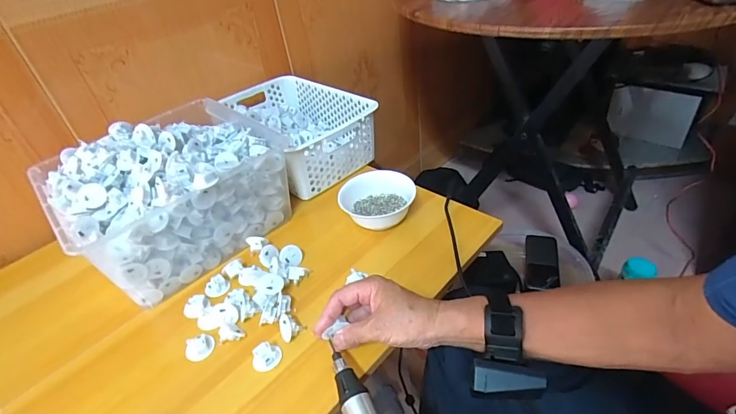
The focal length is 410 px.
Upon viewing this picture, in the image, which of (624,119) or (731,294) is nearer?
(731,294)

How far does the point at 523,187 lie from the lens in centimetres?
134.2

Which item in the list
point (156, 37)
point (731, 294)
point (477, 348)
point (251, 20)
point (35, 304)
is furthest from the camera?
point (251, 20)

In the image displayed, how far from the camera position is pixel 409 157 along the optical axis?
1339 millimetres

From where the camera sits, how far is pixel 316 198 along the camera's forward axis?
692 millimetres

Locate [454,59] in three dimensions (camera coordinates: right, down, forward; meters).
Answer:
(0.259, -0.440, 1.193)

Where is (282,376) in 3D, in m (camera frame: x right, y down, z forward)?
(-0.094, 0.187, 0.455)

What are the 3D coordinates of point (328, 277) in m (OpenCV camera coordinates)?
(-0.054, 0.097, 0.565)

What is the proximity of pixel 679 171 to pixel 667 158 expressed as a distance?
0.050 meters

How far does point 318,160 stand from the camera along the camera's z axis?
0.660 metres

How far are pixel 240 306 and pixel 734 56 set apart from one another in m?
1.413

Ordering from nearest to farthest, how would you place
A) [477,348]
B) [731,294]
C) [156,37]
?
[731,294] → [477,348] → [156,37]

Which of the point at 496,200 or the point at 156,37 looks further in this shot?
the point at 496,200

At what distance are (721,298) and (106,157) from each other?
0.691 m

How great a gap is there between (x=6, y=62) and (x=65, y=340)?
39.5 cm

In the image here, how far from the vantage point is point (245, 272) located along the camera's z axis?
22.22 inches

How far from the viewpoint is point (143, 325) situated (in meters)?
0.535

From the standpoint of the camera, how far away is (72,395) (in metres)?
0.473

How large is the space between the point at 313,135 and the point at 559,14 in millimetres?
464

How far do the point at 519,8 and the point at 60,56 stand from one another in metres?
0.725

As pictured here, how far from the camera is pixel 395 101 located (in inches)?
47.99

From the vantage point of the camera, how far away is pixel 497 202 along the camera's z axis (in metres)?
1.255

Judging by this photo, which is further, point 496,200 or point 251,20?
point 496,200
